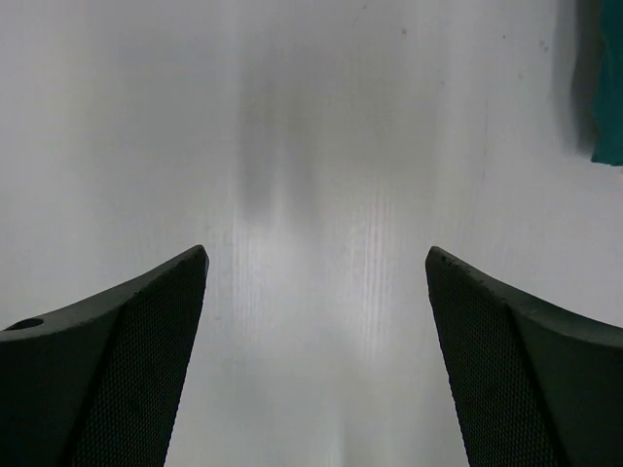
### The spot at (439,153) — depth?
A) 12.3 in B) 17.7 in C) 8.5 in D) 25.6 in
A)

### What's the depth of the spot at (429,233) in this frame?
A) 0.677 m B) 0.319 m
B)

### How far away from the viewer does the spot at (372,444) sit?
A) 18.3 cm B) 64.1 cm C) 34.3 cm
C)

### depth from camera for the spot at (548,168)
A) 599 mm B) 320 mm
B)

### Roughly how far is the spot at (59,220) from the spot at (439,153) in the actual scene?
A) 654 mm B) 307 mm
B)

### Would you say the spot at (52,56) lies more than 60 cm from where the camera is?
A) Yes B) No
B)

